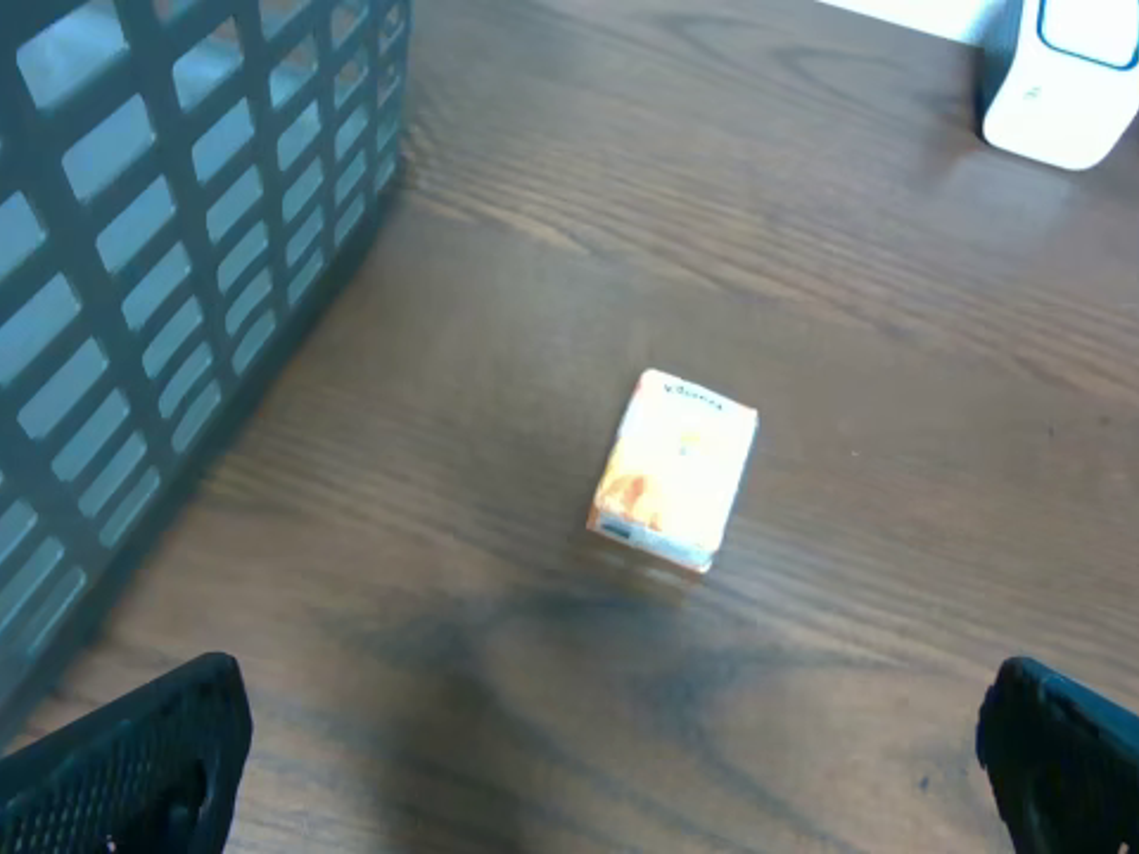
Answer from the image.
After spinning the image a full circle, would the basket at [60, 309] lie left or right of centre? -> left
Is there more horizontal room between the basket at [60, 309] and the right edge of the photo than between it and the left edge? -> yes
